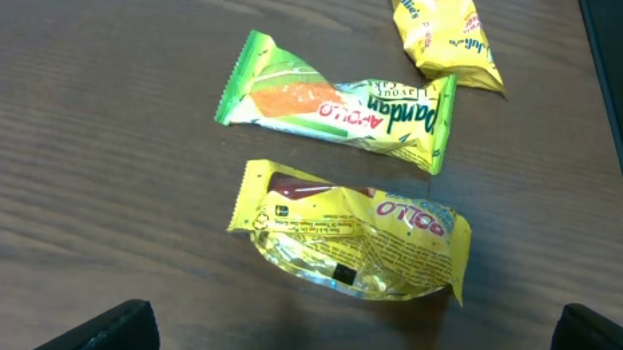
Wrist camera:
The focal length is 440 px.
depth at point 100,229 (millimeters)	211
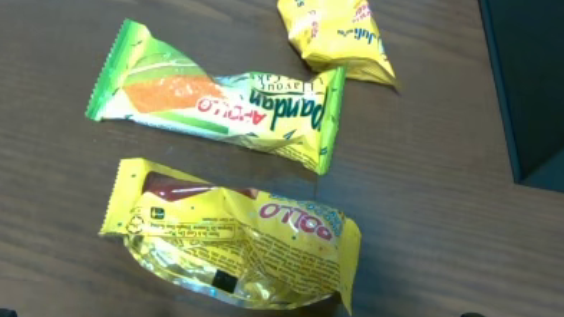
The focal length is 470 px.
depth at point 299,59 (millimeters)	280
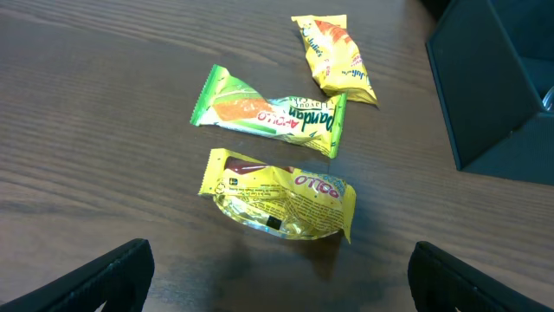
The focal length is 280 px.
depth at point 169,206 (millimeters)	199
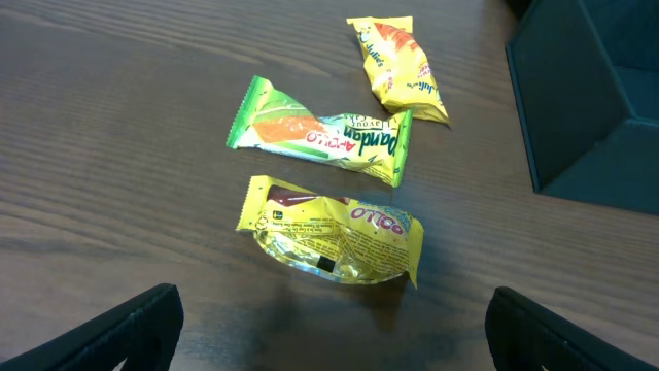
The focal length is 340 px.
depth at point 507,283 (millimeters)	205
